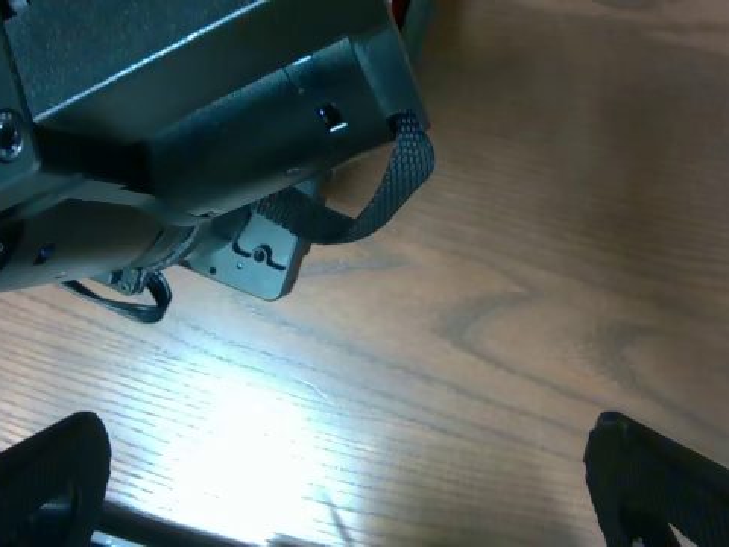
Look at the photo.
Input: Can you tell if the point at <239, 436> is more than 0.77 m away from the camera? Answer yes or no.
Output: no
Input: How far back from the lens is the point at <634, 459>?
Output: 0.084 m
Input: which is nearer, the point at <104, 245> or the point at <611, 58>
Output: the point at <104, 245>
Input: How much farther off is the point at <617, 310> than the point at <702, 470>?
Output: 0.239 m
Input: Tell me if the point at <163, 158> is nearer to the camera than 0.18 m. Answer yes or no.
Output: yes
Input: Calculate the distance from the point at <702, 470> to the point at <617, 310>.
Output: 0.263 m
